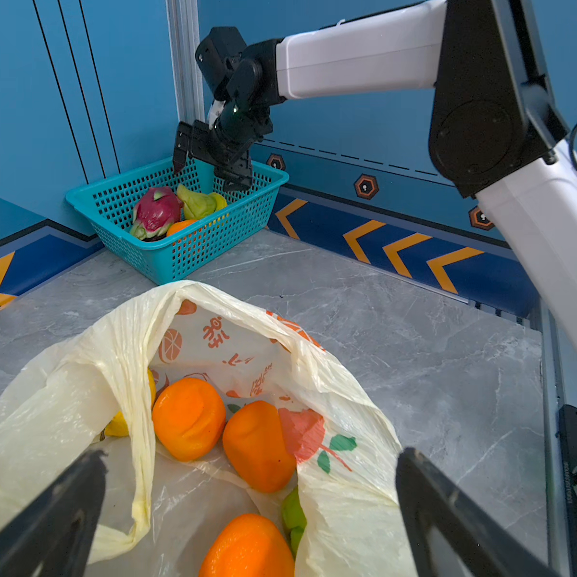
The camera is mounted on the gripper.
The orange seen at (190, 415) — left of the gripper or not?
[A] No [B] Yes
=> [B] Yes
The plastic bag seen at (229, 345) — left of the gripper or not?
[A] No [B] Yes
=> [B] Yes
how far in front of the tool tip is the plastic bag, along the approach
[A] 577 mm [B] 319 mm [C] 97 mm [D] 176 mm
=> [D] 176 mm
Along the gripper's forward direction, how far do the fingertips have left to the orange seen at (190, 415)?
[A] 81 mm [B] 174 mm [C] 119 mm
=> [B] 174 mm
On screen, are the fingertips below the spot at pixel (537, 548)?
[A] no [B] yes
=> [A] no
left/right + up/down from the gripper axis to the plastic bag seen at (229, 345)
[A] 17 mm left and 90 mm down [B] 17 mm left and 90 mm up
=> [A] 17 mm left and 90 mm down
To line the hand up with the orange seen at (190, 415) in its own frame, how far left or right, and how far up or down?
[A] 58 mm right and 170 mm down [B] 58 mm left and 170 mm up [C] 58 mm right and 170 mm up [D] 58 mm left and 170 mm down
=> [D] 58 mm left and 170 mm down
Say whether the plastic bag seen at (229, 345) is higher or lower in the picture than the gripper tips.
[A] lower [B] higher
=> [B] higher
